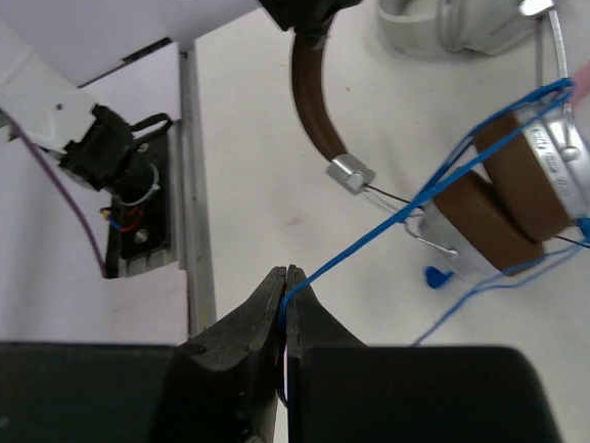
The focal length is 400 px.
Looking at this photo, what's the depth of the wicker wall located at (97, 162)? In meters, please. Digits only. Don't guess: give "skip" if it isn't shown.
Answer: skip
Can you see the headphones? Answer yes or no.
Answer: Yes
